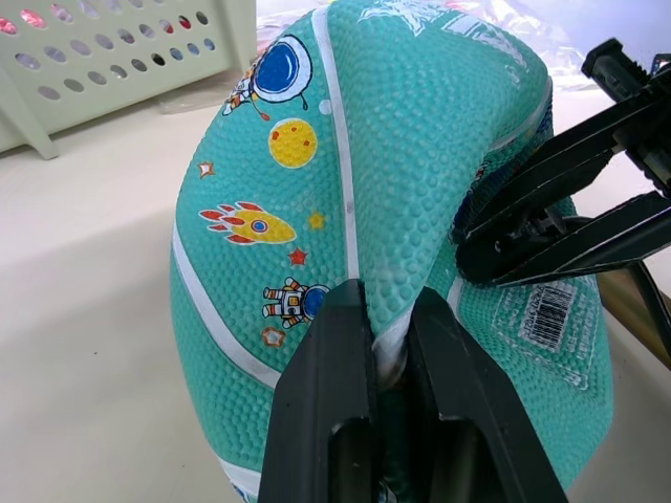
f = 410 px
Q: Give the depth of the spot at pixel column 285, row 87 relative to the camera. Answer in a sentence.
A: Measured from the camera, the spot at pixel column 285, row 87 is 11.8 cm away.
Q: Give the depth of the spot at pixel column 439, row 227 relative to the camera. Answer in a sentence.
A: Measured from the camera, the spot at pixel column 439, row 227 is 7.4 cm away.
Q: Give the depth of the spot at pixel column 576, row 174 relative to the camera. Answer in a sentence.
A: Measured from the camera, the spot at pixel column 576, row 174 is 14.3 cm away.
Q: Give the depth of the spot at pixel column 505, row 285 relative to the camera. Answer in a sentence.
A: Measured from the camera, the spot at pixel column 505, row 285 is 14.0 cm away.
